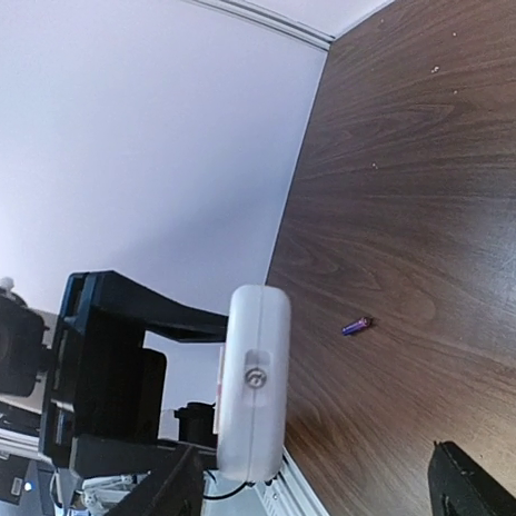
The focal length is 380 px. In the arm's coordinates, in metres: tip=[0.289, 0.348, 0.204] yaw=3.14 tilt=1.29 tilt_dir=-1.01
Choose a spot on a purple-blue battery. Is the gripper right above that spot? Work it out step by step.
Purple-blue battery: pixel (360, 325)
Spot straight below the gripper: (316, 466)
Offset right in the picture ≈ -0.217 m (as if seen from straight overhead; perspective puts the point's pixel right of the landing spot)
Offset up in the picture ≈ 0.150 m
Picture right, in the arm's axes = (cos(yaw), sin(yaw)) = (cos(3.14), sin(3.14)) = (-1.000, 0.002)
Picture up, in the arm's axes = (-sin(yaw), cos(yaw)) = (-0.002, -1.000)
Move = offset right × picture right + offset up × picture up = -0.217 × (-1.000, 0.002) + 0.150 × (-0.002, -1.000) = (0.217, -0.150) m
Goal = tip + move = (0.289, 0.348) + (0.217, -0.150) = (0.506, 0.198) m
Distance to move = √(0.217² + (-0.150)²) = 0.264 m
Lined up (within 0.02 m)? 0.264 ≥ 0.02, so no
